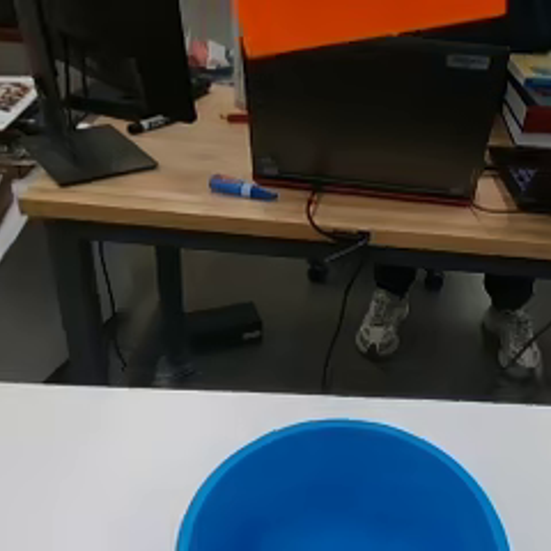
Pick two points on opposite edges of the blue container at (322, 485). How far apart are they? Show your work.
Real size ~ 14.8 cm
Edges: (203, 485), (476, 485)
Size in the image = 476 - 203 = 273 px
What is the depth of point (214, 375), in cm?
189.4
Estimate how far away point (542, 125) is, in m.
1.323
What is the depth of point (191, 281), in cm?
223.8
